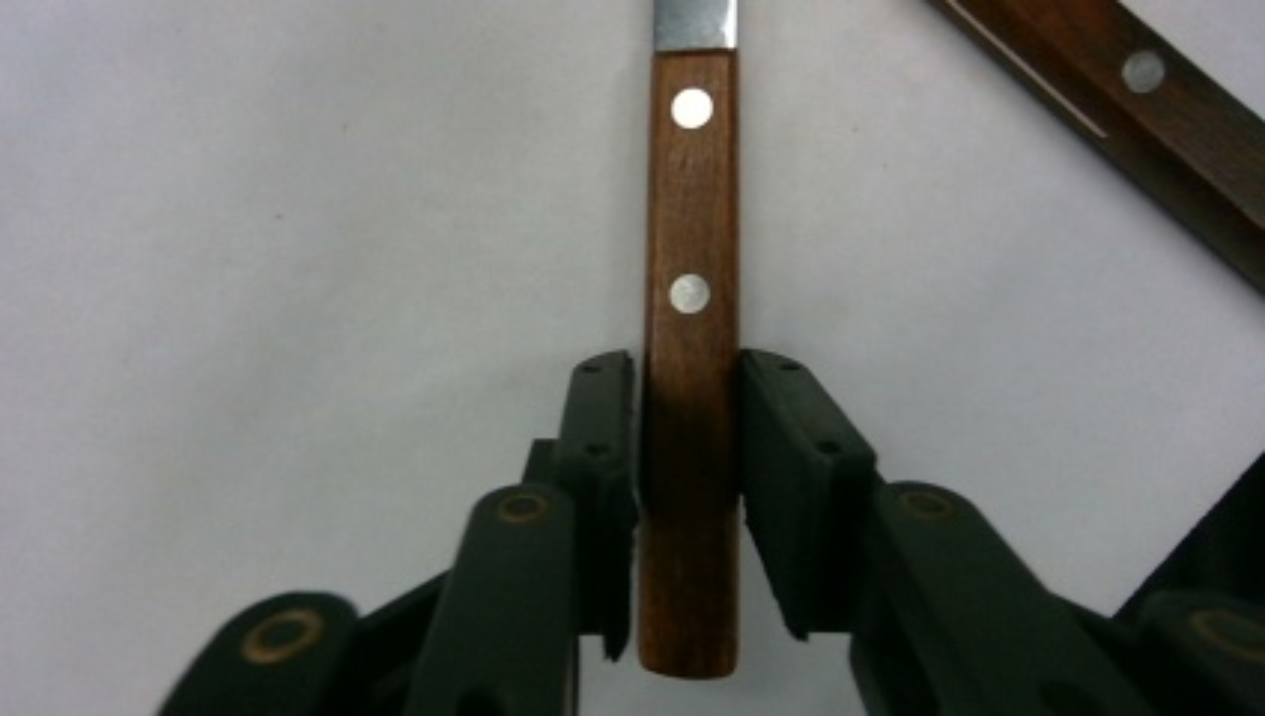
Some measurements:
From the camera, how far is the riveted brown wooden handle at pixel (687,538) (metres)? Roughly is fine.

Roughly 0.09 m.

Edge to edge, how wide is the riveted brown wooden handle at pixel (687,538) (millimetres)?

13 mm or so.

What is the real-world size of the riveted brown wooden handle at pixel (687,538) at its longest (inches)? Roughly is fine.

It comes to about 3 in.

